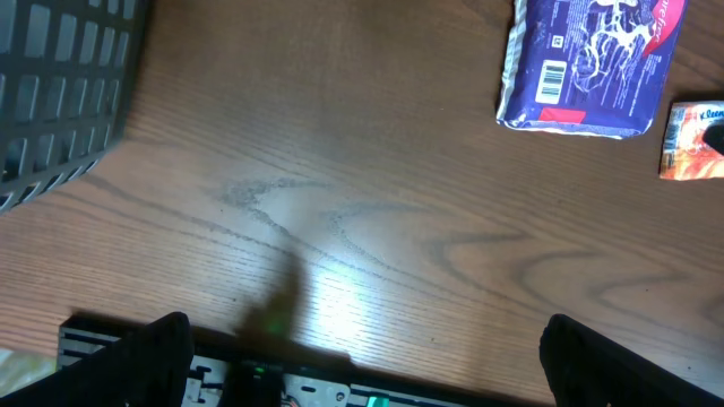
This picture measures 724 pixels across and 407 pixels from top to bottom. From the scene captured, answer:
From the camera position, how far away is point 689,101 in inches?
14.35

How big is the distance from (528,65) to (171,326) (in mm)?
324

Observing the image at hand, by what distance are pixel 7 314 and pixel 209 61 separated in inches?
13.22

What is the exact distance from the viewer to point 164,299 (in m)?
0.381

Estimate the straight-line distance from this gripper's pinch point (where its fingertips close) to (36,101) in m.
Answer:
0.232

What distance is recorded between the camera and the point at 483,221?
38.3 centimetres

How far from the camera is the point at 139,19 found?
294 millimetres

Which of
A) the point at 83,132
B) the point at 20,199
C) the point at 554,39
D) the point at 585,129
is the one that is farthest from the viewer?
the point at 585,129

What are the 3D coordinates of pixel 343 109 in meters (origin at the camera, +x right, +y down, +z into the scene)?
(-0.020, -0.089, 0.344)

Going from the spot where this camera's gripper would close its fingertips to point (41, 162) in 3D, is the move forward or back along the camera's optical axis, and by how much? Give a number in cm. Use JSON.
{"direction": "forward", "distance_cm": 13.2}

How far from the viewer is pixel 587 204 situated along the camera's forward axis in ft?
1.268

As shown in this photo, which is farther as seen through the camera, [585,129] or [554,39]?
[585,129]

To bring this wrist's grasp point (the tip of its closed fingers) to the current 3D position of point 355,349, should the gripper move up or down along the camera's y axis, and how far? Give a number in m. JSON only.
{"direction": "down", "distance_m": 0.130}

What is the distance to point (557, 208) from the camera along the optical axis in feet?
1.264

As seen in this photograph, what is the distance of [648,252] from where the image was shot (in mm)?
408

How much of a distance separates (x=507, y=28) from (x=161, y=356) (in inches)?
14.37

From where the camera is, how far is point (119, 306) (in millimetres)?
380

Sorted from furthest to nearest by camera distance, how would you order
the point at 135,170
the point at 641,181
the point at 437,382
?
1. the point at 437,382
2. the point at 641,181
3. the point at 135,170

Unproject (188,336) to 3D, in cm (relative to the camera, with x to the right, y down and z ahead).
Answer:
(-4.6, 3.5, 9.6)

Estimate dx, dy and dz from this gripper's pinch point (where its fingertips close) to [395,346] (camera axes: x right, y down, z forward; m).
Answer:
(0.036, 0.127, 0.320)

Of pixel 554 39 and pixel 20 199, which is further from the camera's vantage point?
pixel 554 39

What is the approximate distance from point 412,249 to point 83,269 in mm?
335

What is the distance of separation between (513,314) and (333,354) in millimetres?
209

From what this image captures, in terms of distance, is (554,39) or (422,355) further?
(422,355)

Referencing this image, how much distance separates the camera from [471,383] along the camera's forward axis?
43.8 cm

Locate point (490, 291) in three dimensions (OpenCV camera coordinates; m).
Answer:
(0.140, 0.096, 0.406)

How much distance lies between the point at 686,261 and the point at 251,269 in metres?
0.485
